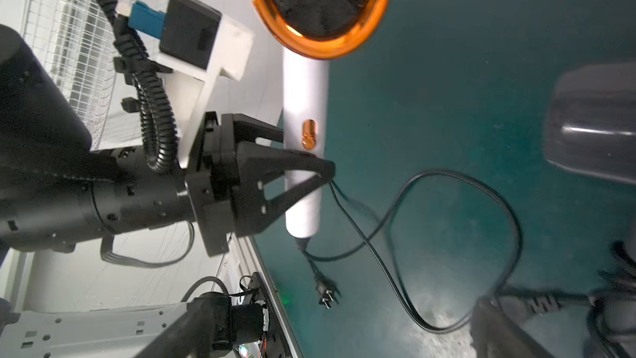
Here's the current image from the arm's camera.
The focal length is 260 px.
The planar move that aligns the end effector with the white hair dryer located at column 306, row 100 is 1.0 in to the left and 1.6 in up.
